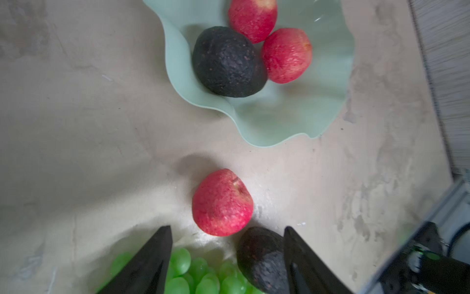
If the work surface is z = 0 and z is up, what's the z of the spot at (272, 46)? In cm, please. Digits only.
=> 3.9
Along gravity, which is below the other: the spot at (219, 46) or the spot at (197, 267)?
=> spot at (197, 267)
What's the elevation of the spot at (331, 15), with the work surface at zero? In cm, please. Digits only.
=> 5.3
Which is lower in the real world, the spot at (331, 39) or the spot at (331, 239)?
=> spot at (331, 239)
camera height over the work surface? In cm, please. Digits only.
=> 18.6
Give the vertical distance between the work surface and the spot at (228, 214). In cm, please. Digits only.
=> 5.3
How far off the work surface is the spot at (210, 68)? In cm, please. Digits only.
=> 5.5
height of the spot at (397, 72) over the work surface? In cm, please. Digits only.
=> 0.0
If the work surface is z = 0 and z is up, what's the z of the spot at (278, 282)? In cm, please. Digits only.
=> 4.8
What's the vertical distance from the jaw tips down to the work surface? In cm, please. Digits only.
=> 9.4
